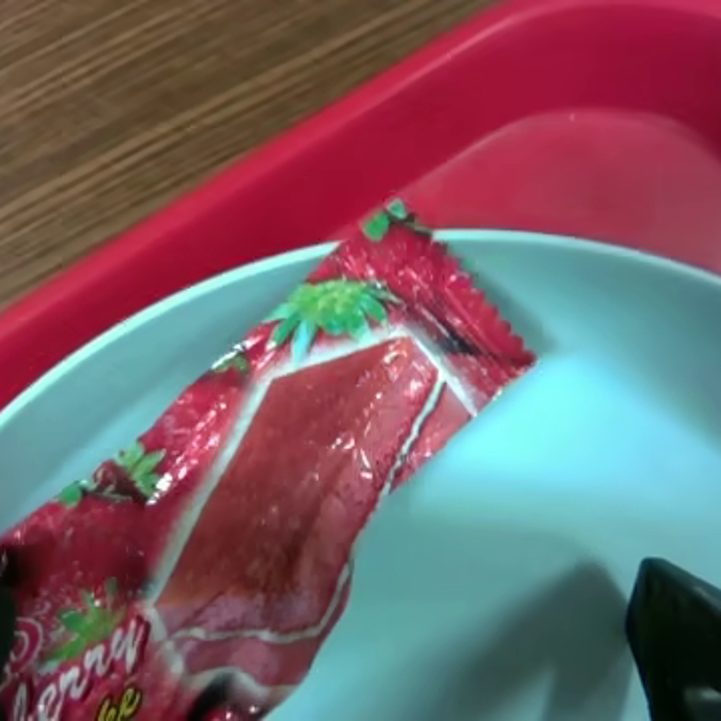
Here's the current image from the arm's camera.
Does the red-and-white wrapper at pixel (277, 481) lie more than 4 centimetres away from the gripper's fingertips in a direct line? Reply YES or NO.
NO

To line up with the light blue plate at pixel (639, 481), does the gripper go right or left?
Right

